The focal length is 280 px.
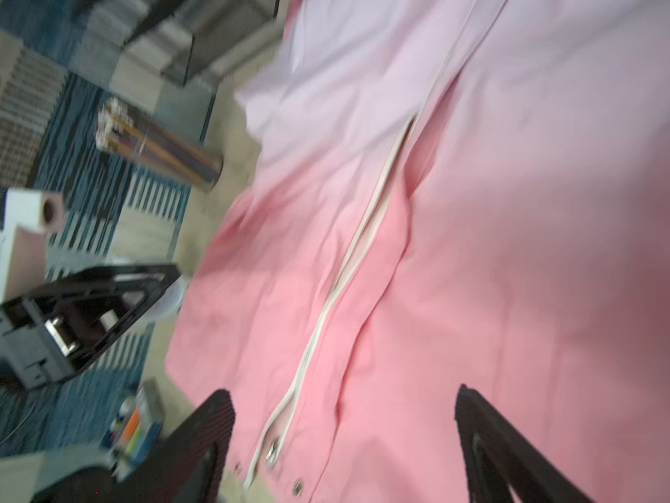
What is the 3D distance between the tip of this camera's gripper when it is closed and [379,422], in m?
0.182

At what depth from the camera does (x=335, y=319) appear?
29.1 cm

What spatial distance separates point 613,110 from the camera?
0.539 feet

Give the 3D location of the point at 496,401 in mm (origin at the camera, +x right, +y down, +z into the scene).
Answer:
(110, 96, 190)

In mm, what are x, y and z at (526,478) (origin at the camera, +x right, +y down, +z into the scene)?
(42, 46, 60)

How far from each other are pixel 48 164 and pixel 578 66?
79.4cm

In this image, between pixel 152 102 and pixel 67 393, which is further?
pixel 152 102

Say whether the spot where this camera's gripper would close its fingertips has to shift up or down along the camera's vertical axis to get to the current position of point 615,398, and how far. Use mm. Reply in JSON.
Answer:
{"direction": "down", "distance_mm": 25}

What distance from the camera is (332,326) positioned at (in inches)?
11.50

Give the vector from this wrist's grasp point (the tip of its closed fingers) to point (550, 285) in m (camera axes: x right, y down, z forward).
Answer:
(0.133, -0.030, 0.079)

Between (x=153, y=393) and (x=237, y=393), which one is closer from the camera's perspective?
(x=237, y=393)

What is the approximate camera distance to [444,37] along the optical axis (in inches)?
9.56

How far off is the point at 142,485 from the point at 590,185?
23.6 cm

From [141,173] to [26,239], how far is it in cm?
49.2

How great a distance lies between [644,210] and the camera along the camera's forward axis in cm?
14.7

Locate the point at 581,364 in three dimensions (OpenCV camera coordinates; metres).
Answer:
(0.145, 0.062, 0.160)

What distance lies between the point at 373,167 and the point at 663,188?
0.206 m

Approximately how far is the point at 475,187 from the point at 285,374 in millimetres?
270

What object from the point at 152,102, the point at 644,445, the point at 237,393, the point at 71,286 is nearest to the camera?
the point at 644,445

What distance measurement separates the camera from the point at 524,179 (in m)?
0.195

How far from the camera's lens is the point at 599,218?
6.24 inches

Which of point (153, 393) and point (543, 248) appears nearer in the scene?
point (543, 248)

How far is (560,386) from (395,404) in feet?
0.400

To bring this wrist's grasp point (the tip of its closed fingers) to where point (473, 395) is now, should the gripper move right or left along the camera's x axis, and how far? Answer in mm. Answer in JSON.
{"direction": "right", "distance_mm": 41}

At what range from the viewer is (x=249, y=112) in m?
0.397

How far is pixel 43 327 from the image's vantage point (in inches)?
9.04

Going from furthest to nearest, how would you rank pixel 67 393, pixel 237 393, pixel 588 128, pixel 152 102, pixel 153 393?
pixel 152 102
pixel 67 393
pixel 153 393
pixel 237 393
pixel 588 128
